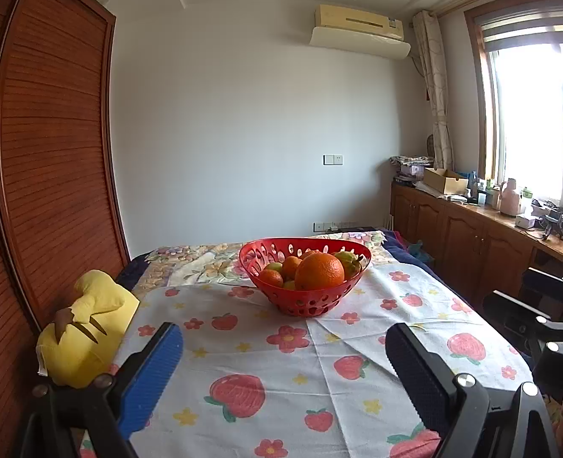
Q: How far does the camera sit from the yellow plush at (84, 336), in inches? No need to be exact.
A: 17
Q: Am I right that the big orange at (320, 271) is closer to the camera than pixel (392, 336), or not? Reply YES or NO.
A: NO
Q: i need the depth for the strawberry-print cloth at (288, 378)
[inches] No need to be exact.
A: 12
